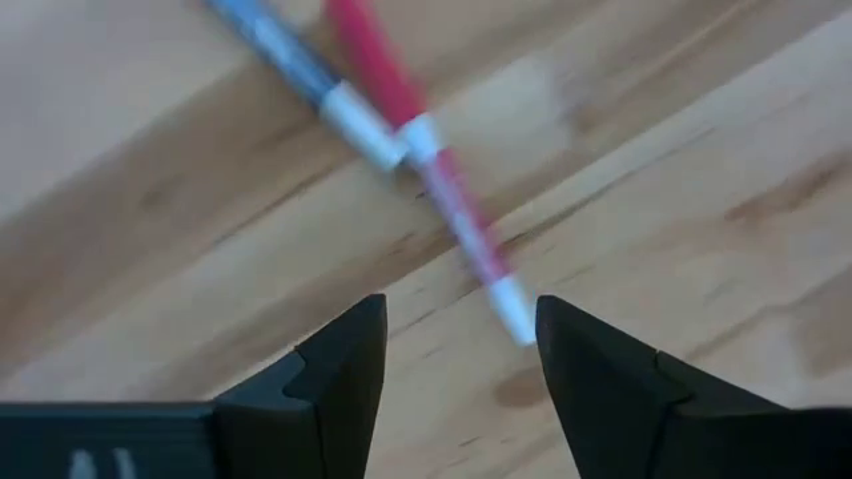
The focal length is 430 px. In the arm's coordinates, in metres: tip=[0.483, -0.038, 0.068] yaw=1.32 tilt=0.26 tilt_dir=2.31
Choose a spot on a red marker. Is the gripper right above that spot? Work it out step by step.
Red marker: pixel (433, 173)
Going straight down, the gripper lands at: (437, 277)
Gap right in the picture ~ -0.002 m
Gap up in the picture ~ 0.038 m
Picture right, in the arm's axes = (cos(yaw), sin(yaw)) = (cos(1.32), sin(1.32)) = (0.248, 0.969)
Picture up, in the arm's axes = (-sin(yaw), cos(yaw)) = (-0.969, 0.248)
Move = gap right * picture right + gap up * picture up = -0.002 * (0.248, 0.969) + 0.038 * (-0.969, 0.248) = (-0.037, 0.007) m
New position = tip + move = (0.483, -0.038) + (-0.037, 0.007) = (0.446, -0.031) m
Length of the move = sqrt((-0.037)**2 + 0.007**2) = 0.038 m
Lined up (within 0.02 m)? 0.038 >= 0.02, so no
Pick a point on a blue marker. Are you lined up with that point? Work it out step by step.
Blue marker: pixel (288, 53)
Going straight down, the gripper lands at: (437, 277)
Gap right in the picture ~ -0.048 m
Gap up in the picture ~ 0.074 m
Picture right, in the arm's axes = (cos(yaw), sin(yaw)) = (cos(1.32), sin(1.32)) = (0.248, 0.969)
Picture up, in the arm's axes = (-sin(yaw), cos(yaw)) = (-0.969, 0.248)
Move = gap right * picture right + gap up * picture up = -0.048 * (0.248, 0.969) + 0.074 * (-0.969, 0.248) = (-0.084, -0.028) m
New position = tip + move = (0.483, -0.038) + (-0.084, -0.028) = (0.399, -0.066) m
Length of the move = sqrt((-0.084)**2 + (-0.028)**2) = 0.089 m
Lined up (within 0.02 m)? 0.089 >= 0.02, so no
